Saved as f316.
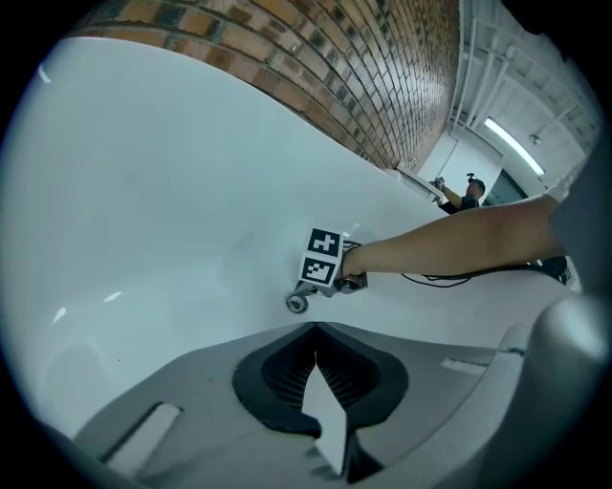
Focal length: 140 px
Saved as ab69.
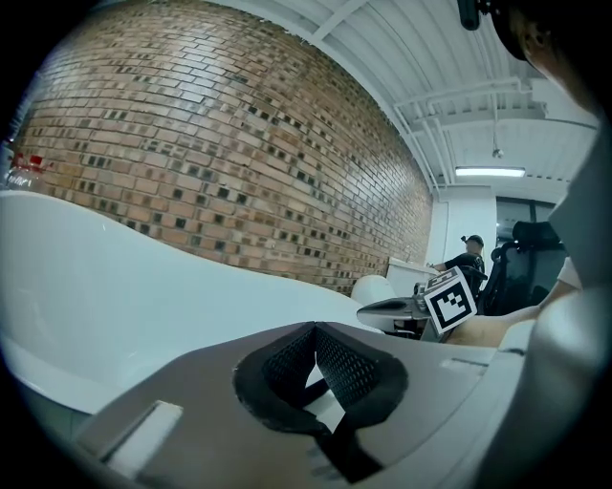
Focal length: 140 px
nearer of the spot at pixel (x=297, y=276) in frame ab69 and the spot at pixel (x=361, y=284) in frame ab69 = the spot at pixel (x=297, y=276) in frame ab69
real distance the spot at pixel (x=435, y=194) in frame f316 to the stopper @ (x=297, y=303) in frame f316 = 143.7 cm
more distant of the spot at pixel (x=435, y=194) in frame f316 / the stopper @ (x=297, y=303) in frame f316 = the spot at pixel (x=435, y=194) in frame f316
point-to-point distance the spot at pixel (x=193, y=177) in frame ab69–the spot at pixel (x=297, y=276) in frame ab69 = 75.4 cm
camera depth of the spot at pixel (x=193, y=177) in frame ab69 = 49.9 cm
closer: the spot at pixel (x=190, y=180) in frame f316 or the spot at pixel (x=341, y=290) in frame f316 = the spot at pixel (x=190, y=180) in frame f316
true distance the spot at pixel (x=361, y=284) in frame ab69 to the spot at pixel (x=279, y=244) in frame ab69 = 67.6 cm
